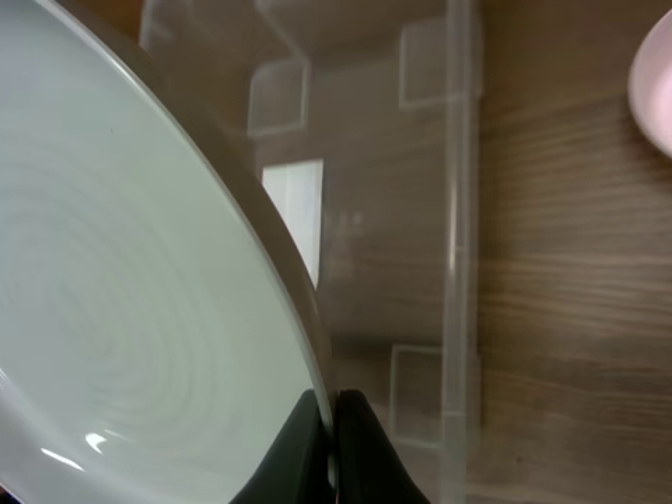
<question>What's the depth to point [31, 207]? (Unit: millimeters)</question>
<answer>129 mm</answer>
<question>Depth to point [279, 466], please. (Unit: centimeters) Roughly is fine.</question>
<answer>6 cm</answer>
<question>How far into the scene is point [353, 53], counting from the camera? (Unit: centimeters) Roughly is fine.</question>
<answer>43 cm</answer>
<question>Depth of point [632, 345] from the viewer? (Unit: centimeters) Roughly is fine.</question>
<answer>30 cm</answer>
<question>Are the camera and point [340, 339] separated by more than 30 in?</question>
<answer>No</answer>
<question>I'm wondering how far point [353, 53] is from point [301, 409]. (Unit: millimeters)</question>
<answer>414 mm</answer>
